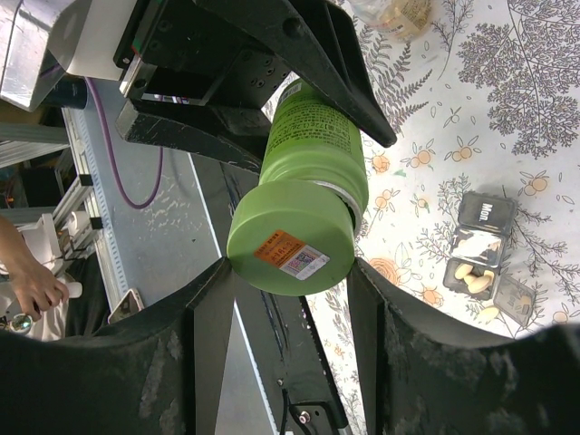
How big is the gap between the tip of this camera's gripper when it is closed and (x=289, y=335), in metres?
0.337

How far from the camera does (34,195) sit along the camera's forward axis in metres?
2.601

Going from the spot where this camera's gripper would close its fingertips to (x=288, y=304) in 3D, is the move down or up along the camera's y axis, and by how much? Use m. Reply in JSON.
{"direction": "down", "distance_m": 0.087}

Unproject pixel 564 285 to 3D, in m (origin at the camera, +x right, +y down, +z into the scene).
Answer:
(0.209, 0.049, 0.271)

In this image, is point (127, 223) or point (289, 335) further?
point (127, 223)

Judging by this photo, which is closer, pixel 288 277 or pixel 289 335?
pixel 288 277

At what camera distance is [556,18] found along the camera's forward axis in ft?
0.849

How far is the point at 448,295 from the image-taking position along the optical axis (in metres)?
0.329

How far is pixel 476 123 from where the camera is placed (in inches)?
11.79

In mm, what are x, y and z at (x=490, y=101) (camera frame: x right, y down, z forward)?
(163, -100, 291)

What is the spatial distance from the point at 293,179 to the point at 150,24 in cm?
8.8

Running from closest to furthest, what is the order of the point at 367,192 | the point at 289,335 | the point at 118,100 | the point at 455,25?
the point at 367,192 → the point at 455,25 → the point at 289,335 → the point at 118,100

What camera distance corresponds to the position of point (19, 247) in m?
0.794

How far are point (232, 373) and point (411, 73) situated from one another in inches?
13.08

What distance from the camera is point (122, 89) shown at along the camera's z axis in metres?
0.171

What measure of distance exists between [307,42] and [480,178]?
0.217 metres

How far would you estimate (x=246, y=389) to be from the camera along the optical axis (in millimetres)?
88

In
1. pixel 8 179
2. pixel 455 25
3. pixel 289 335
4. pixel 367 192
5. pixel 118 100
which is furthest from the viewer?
pixel 8 179

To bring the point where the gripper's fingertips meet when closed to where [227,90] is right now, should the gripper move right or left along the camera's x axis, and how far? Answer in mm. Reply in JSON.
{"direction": "left", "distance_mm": 36}

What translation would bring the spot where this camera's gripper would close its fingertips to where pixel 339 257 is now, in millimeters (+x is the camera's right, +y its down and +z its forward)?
(19, -6, -15)

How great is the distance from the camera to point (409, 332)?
7.7 centimetres

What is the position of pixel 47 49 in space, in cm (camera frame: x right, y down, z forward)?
(-7.9, -5.5, 11.3)

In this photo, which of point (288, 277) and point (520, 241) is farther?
point (520, 241)

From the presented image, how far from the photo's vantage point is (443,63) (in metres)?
0.311

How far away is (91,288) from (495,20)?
1035 millimetres

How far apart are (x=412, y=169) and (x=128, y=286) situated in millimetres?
650

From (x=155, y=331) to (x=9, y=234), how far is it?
0.964m
